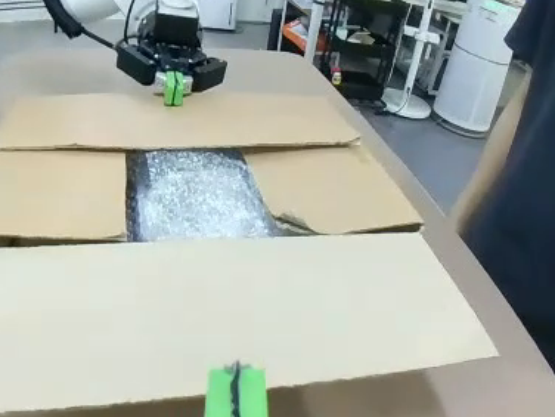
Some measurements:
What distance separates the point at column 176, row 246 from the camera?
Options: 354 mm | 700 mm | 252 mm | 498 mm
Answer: 354 mm
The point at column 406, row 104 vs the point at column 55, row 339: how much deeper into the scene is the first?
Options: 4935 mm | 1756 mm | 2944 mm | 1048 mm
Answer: 2944 mm
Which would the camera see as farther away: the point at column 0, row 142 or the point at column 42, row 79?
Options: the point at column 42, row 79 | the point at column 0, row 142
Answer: the point at column 42, row 79
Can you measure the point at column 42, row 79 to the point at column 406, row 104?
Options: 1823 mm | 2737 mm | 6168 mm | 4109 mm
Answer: 2737 mm
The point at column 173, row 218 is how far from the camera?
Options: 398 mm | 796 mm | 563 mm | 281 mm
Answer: 398 mm
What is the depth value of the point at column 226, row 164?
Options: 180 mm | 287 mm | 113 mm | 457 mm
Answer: 457 mm
